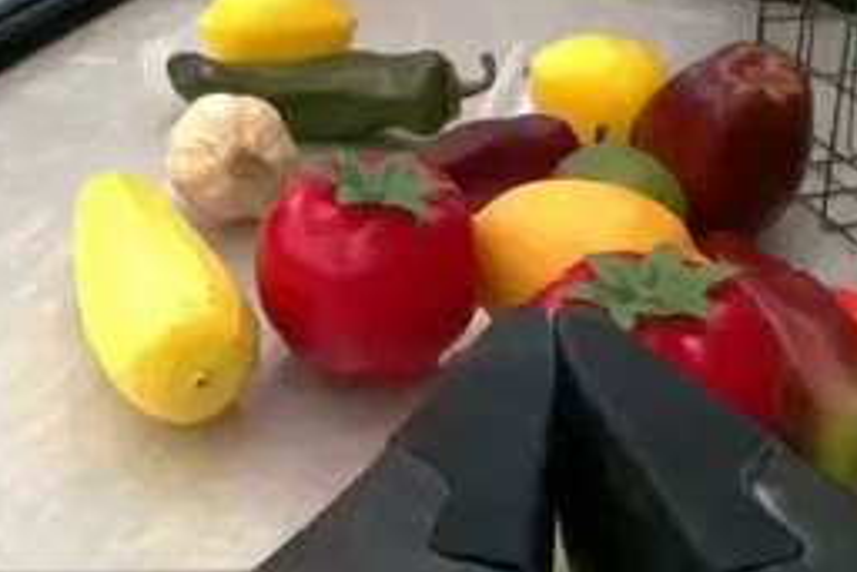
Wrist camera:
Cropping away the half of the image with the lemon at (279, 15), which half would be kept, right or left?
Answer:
right
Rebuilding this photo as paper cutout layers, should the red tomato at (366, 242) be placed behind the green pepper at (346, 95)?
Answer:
no
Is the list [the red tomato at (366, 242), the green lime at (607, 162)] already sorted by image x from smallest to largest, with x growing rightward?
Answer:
yes
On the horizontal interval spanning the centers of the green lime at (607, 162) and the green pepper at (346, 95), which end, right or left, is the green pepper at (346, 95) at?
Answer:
left
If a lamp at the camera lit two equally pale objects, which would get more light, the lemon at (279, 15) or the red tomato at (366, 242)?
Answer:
the red tomato
